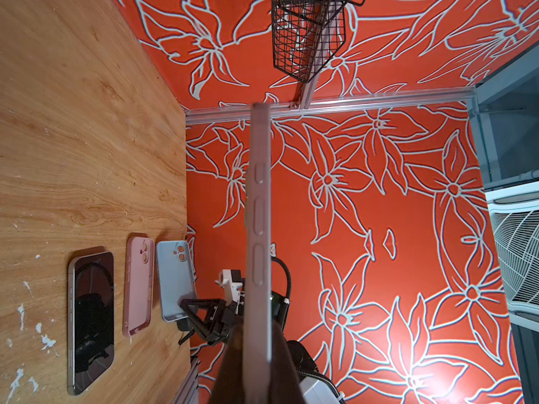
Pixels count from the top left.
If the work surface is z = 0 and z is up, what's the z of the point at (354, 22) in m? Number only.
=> 0.448
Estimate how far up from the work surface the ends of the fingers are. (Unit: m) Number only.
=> 0.224
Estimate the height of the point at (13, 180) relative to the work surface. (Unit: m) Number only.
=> 0.000
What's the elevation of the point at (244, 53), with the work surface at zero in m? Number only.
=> 0.207
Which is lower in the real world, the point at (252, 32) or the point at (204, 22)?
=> point at (204, 22)
